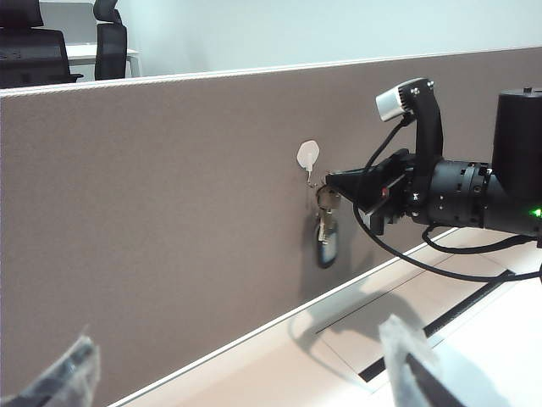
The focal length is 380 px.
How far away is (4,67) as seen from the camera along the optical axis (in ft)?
6.587

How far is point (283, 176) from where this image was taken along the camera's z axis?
42.1 cm

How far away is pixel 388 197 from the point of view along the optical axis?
12.77 inches

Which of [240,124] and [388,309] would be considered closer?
[240,124]

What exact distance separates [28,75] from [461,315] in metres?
2.372

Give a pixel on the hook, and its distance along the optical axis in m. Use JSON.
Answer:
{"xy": [309, 154], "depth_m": 0.429}

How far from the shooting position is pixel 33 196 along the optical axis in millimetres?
277

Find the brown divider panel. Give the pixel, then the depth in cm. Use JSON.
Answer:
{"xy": [170, 230], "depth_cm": 35.9}

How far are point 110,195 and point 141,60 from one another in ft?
11.470

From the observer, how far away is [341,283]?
1.915 feet

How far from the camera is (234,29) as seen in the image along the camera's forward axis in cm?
224.1

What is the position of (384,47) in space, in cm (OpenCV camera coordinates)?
(39.1, -57.3, 141.5)

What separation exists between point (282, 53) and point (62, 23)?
2.171 metres

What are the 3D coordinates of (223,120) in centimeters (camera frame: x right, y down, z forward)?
(-4.9, -7.6, 34.8)

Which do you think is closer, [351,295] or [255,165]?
[255,165]

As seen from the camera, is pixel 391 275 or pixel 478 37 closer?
pixel 391 275

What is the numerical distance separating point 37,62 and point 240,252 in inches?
87.98

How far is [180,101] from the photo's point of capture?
0.315m

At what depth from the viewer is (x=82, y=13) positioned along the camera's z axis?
3.118m
